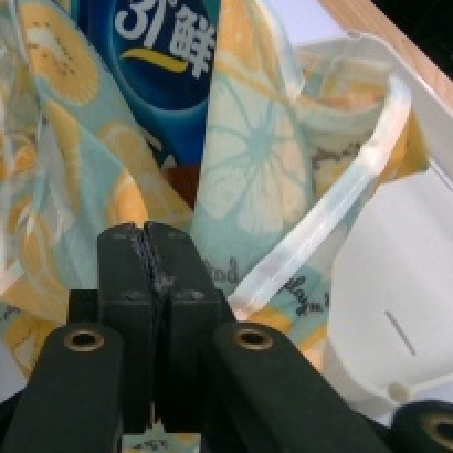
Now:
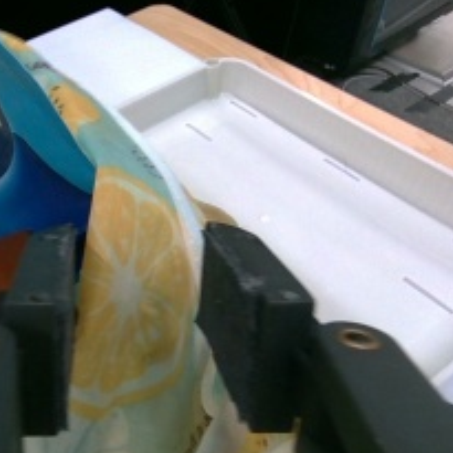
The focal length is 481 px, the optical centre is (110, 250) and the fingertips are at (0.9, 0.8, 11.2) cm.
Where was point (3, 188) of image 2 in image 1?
[186, 117]
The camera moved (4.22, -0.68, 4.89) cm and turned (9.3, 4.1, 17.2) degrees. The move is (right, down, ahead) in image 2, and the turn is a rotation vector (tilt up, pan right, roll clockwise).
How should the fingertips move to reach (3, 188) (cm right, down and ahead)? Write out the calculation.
Same point in image 1: (186, 117)
Lens distortion: small
Corrected for the turn = (186, 117) rotated by (-9.3, -4.1, -17.2) degrees = (120, 187)
Shift in x = 120 - 3 = 117 px
Pixels from centre = 120 - 110 = 10 px
Depth = (focal length × move right - pixels from centre × move ahead) / shift = (481 × 4.22 - 10 × 4.89) / 117 = (2029.82 - 48.9) / 117 = 1980.92 / 117 = 16.9 cm
Right of the camera = (x - centre x) × depth / focal length = (3 - 110) × 16.9 / 481 = -3.8 cm
Down from the camera = (y - centre y) × depth / focal length = (188 - 250) × 16.9 / 481 = -2.2 cm
From the fingertips = (right, down, depth) - fingertips = (-3.8, -2.2, 16.9) - (0.9, 0.8, 11.2) = (-4.7, -3.0, 5.7) cm
Between the fingers? no
